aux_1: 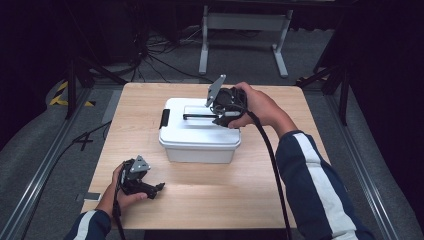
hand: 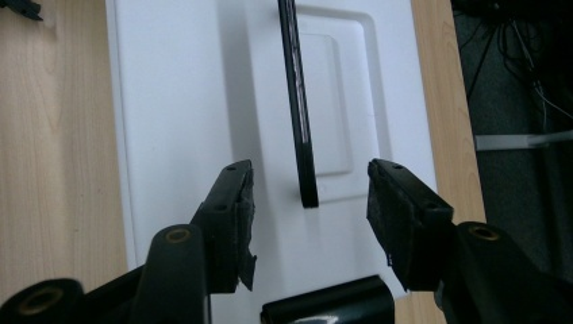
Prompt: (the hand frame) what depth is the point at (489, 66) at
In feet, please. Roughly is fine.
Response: 4 ft.

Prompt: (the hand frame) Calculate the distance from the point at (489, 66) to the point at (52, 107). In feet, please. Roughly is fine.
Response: 5 ft.

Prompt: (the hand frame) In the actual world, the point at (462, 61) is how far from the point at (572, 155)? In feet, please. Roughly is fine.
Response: 3 ft.

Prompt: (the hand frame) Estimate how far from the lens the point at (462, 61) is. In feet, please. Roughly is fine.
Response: 4 ft.

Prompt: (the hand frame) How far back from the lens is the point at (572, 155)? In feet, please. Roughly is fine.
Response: 5 ft.

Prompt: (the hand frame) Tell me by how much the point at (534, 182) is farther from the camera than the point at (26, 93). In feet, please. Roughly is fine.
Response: 4 ft.

